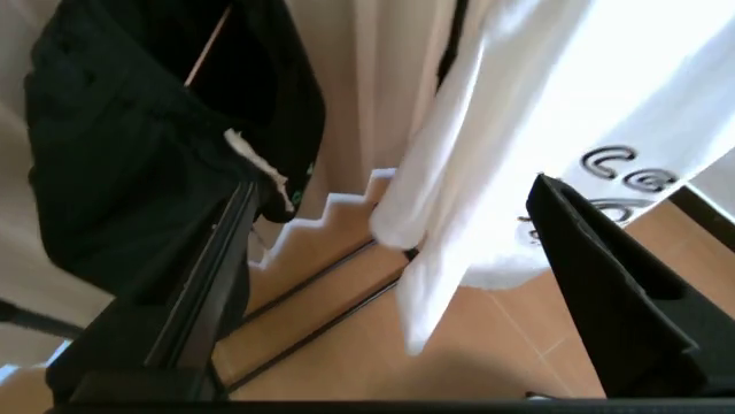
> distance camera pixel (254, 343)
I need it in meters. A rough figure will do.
1.16 m.
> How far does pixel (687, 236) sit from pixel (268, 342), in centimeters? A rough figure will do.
Estimated: 151 cm.
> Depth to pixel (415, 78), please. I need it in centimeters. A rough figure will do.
The depth is 106 cm.
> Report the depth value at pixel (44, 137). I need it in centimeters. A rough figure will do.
Estimated at 24 cm.
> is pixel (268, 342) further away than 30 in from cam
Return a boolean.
True
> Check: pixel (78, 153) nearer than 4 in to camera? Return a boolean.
False
